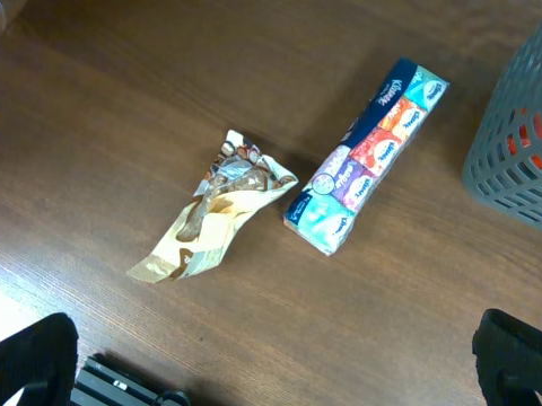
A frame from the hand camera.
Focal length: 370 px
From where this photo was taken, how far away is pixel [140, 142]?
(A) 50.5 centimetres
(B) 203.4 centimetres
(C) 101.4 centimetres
(A) 50.5 centimetres
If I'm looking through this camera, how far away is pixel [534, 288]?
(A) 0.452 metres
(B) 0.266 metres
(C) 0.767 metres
(A) 0.452 metres
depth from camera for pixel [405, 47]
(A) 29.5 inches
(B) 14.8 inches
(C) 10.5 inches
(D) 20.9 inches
(D) 20.9 inches
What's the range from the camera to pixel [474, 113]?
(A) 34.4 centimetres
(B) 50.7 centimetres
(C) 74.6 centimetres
(B) 50.7 centimetres
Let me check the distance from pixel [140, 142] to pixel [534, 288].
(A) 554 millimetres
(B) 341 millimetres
(A) 554 millimetres
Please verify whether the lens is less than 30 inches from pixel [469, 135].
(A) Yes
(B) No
(A) Yes
